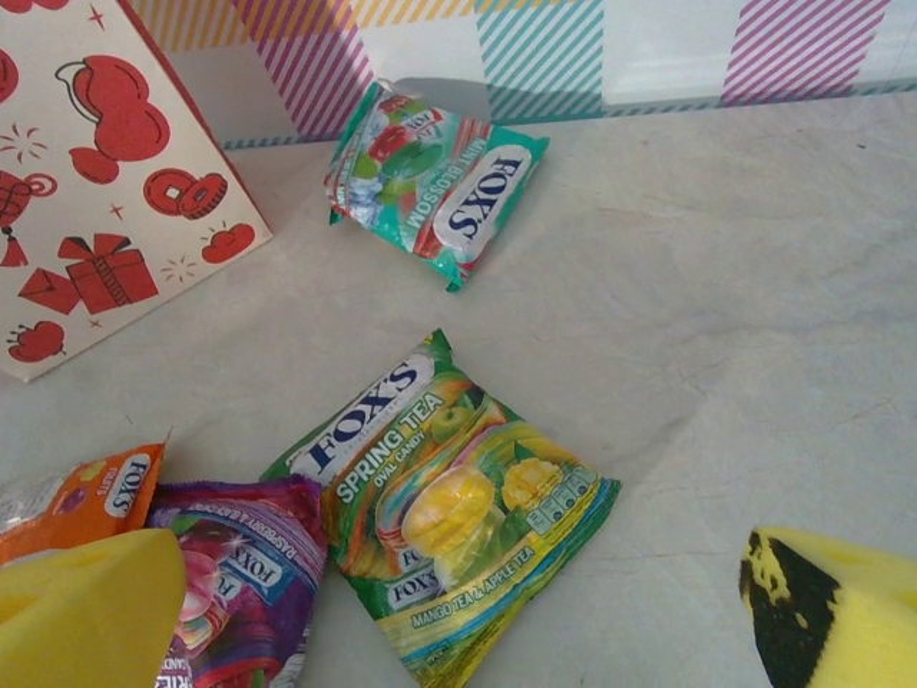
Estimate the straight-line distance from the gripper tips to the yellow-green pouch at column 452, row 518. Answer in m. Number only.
0.182
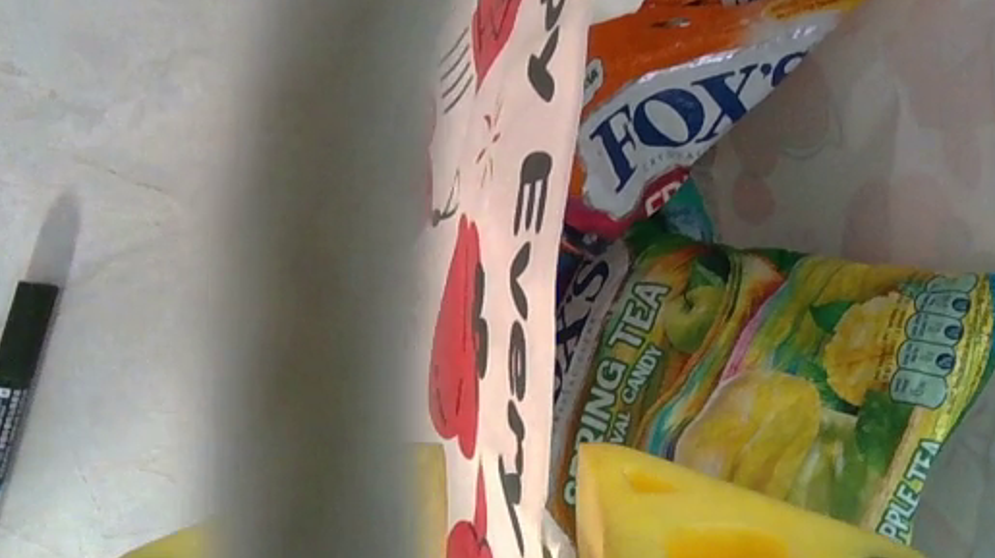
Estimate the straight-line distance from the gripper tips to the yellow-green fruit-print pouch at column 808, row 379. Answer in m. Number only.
0.124
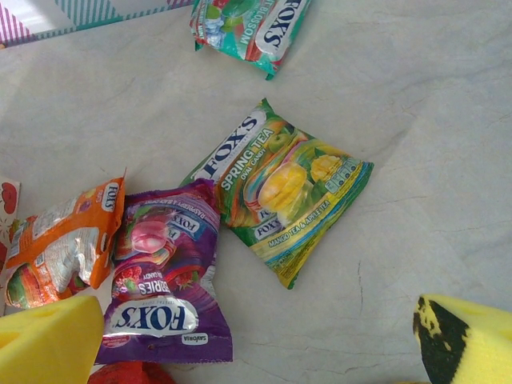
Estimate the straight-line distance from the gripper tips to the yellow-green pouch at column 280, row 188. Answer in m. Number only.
0.198
